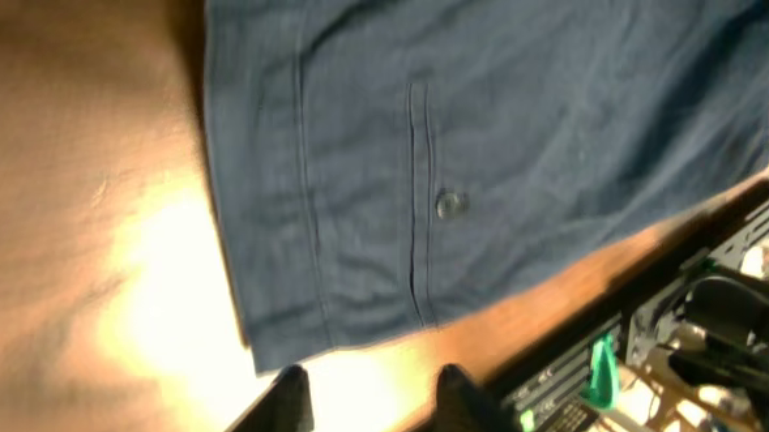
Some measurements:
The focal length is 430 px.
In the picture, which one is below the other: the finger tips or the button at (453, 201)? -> The finger tips appear below the button at (453, 201) in the picture.
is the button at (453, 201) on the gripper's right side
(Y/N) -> Y
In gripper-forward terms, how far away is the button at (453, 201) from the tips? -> About 15.9 cm along the axis.
